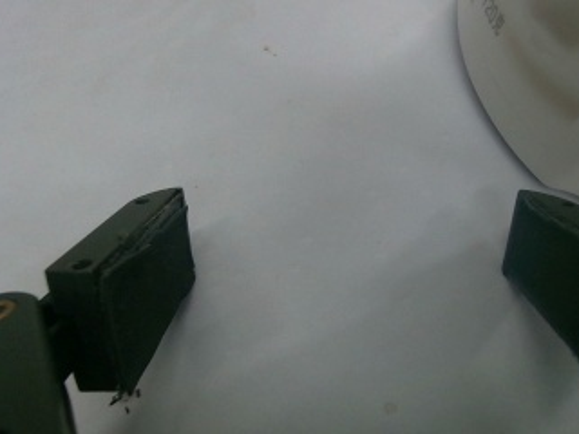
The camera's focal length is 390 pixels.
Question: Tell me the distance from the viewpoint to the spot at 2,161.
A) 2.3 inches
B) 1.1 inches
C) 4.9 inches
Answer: C

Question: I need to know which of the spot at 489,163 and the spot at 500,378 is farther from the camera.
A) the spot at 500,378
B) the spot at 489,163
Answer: B

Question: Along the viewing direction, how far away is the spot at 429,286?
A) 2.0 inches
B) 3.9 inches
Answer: B

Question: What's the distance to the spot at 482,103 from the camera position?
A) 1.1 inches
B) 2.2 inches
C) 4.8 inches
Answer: C

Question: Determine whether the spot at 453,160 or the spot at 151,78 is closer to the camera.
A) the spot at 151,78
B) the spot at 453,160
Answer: B

